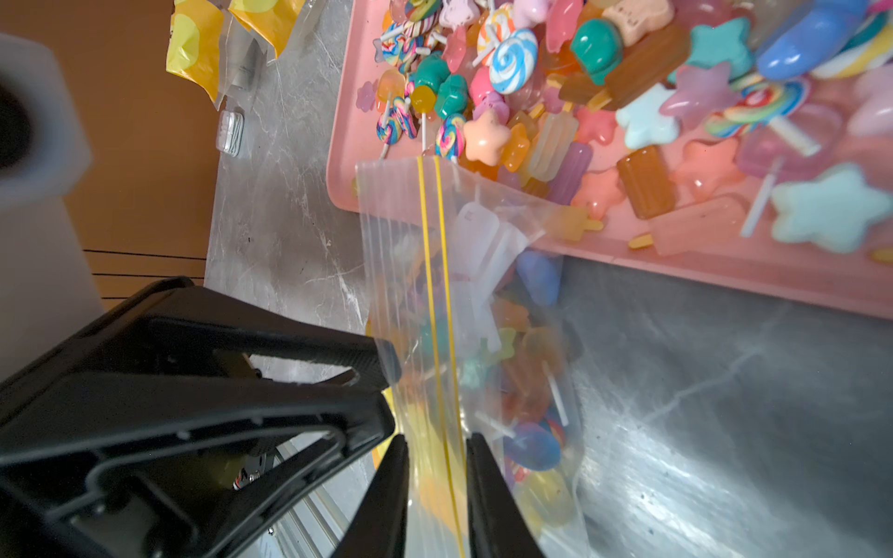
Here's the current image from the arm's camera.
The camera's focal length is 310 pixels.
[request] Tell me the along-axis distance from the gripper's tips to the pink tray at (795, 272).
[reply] 29 mm along the approach axis.
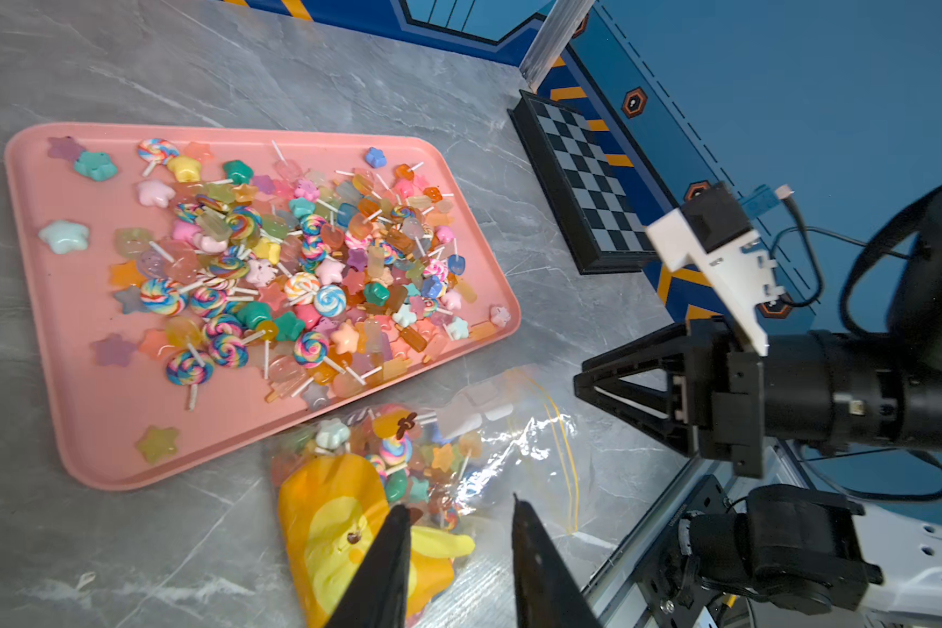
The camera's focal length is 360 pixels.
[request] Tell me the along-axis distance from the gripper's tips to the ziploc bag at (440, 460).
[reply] 112 mm along the approach axis.
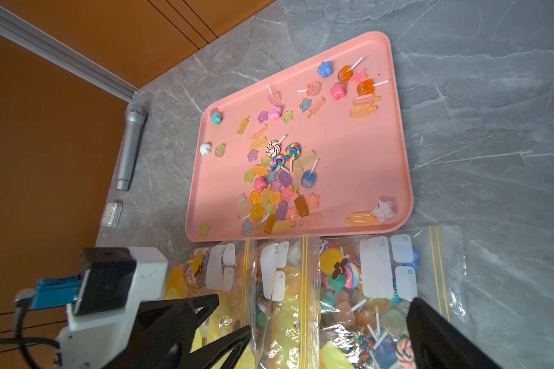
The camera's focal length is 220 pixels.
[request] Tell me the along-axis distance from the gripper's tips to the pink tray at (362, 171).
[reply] 192 mm along the approach axis.
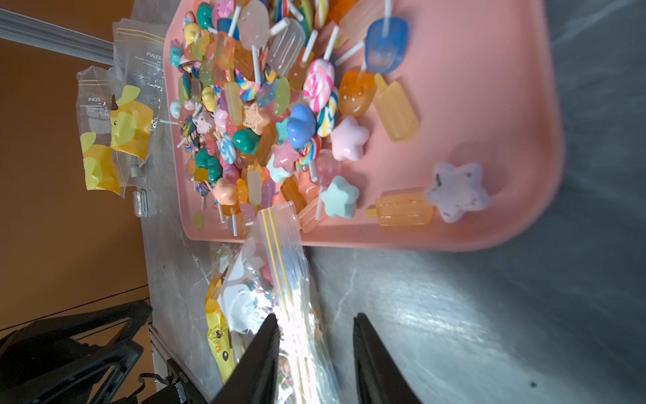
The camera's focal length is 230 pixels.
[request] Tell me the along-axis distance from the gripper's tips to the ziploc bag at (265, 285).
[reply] 50 mm along the approach axis.
